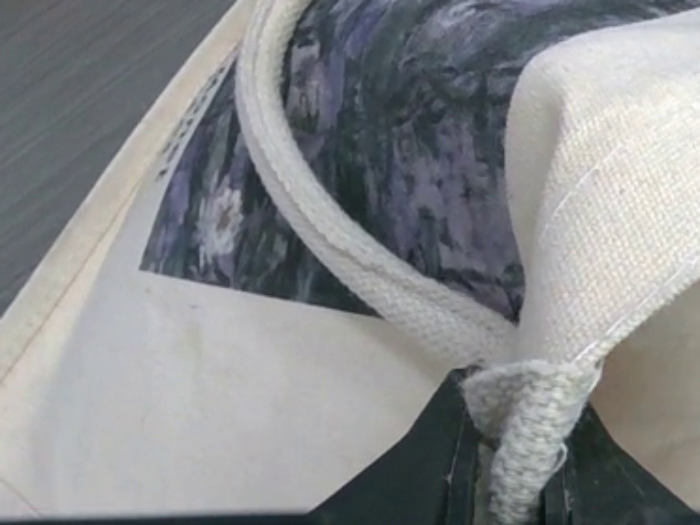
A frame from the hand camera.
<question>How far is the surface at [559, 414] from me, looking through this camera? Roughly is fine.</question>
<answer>0.10 m</answer>
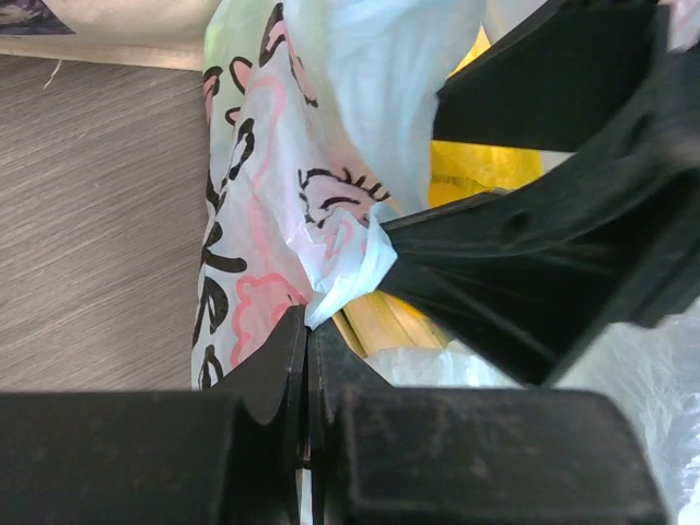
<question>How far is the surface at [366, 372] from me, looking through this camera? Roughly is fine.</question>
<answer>0.09 m</answer>
